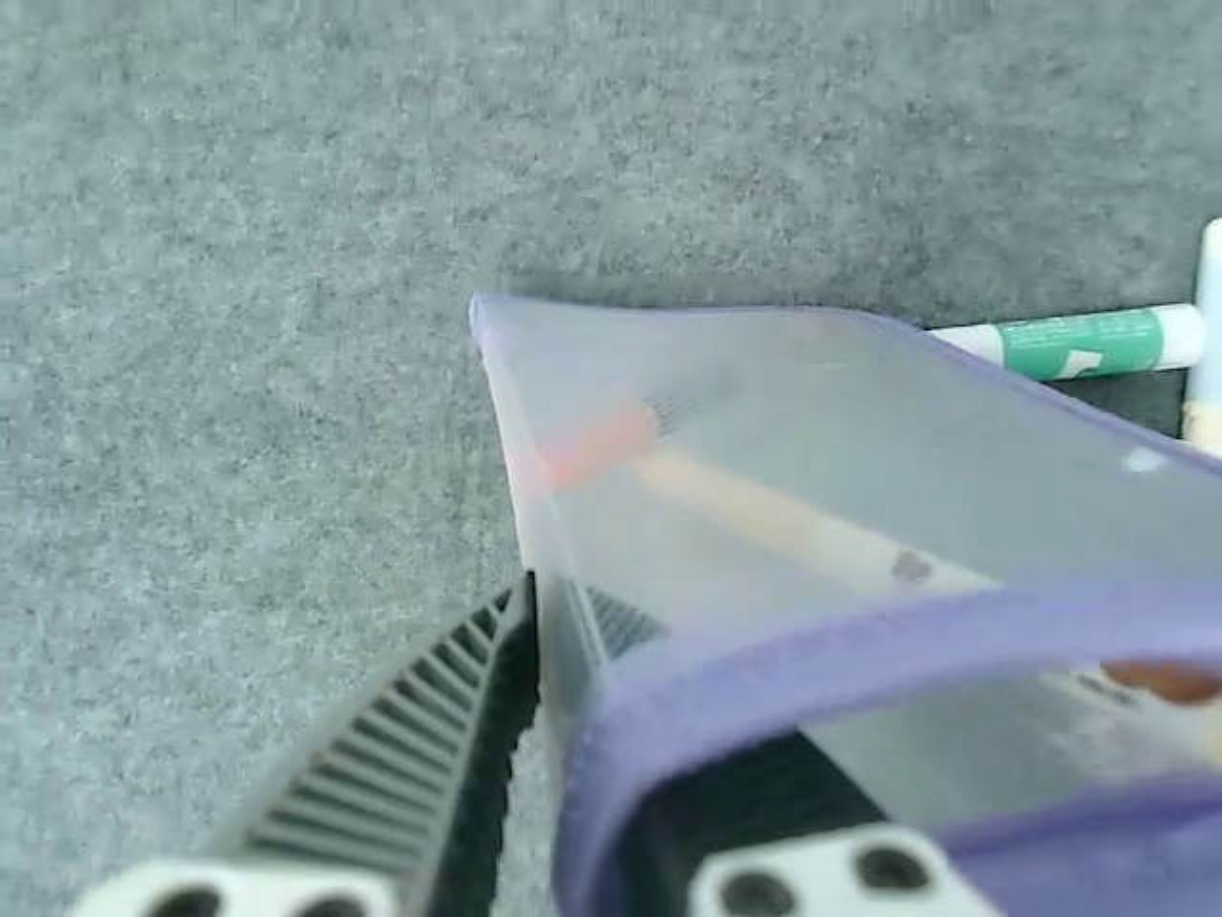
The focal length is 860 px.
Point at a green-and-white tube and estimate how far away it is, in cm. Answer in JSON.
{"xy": [1148, 339], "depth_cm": 26.3}
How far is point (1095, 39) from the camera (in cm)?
29.5
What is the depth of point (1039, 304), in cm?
28.4
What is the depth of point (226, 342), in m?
0.299
